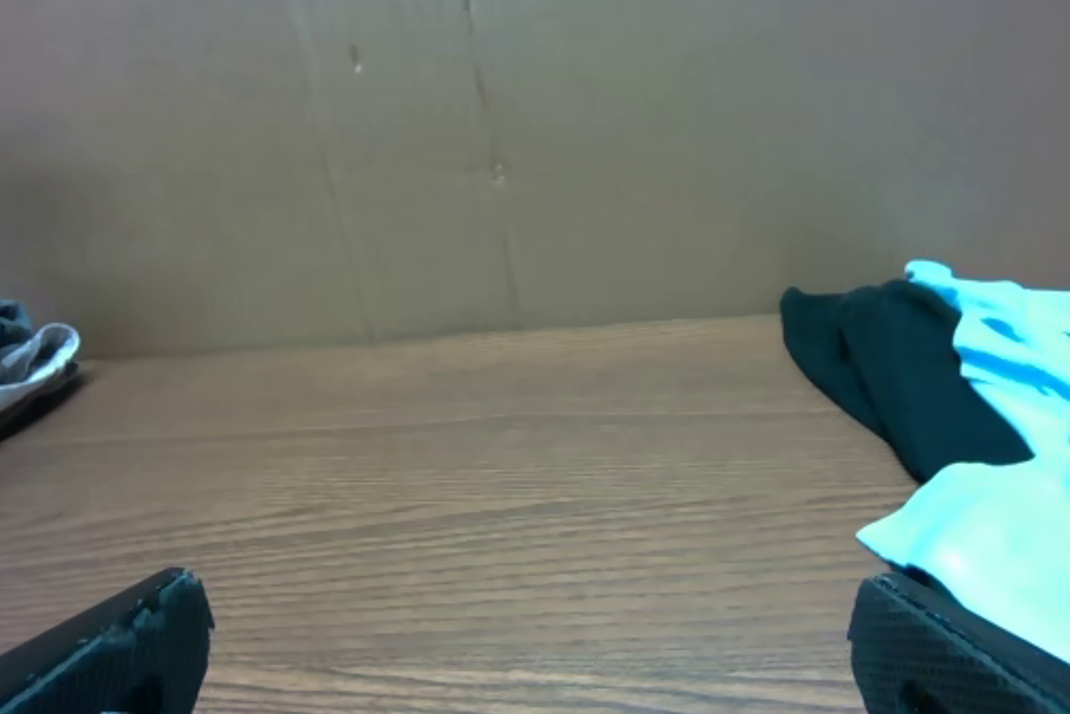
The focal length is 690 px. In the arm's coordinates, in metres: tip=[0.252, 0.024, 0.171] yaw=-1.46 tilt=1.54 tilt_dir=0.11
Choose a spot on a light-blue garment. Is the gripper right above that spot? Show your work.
Light-blue garment: at (1060, 538)
Spot straight below the gripper: below the picture
Offset right in the picture ≈ 0.214 m
Offset up in the picture ≈ 0.163 m
Picture right, in the arm's axes = (cos(yaw), sin(yaw)) = (cos(-1.46), sin(-1.46)) = (0.111, -0.994)
Picture up, in the arm's axes = (-sin(yaw), cos(yaw)) = (0.994, 0.111)
Move = offset right * picture right + offset up * picture up = 0.214 * (0.111, -0.994) + 0.163 * (0.994, 0.111) = (0.186, -0.195) m
Goal = tip + move = (0.252, 0.024) + (0.186, -0.195) = (0.438, -0.171) m
Length of the move = sqrt(0.186^2 + (-0.195)^2) = 0.269 m
Lined up (within 0.02 m)? 0.269 >= 0.02, so no
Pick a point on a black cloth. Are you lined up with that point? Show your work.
Black cloth: at (867, 336)
Spot straight below the gripper: below the picture
Offset right in the picture ≈ 0.214 m
Offset up in the picture ≈ 0.362 m
Picture right, in the arm's axes = (cos(yaw), sin(yaw)) = (cos(-1.46), sin(-1.46)) = (0.111, -0.994)
Picture up, in the arm's axes = (-sin(yaw), cos(yaw)) = (0.994, 0.111)
Move = offset right * picture right + offset up * picture up = 0.214 * (0.111, -0.994) + 0.362 * (0.994, 0.111) = (0.384, -0.173) m
Goal = tip + move = (0.252, 0.024) + (0.384, -0.173) = (0.636, -0.149) m
Length of the move = sqrt(0.384^2 + (-0.173)^2) = 0.421 m
Lined up (within 0.02 m)? 0.421 >= 0.02, so no
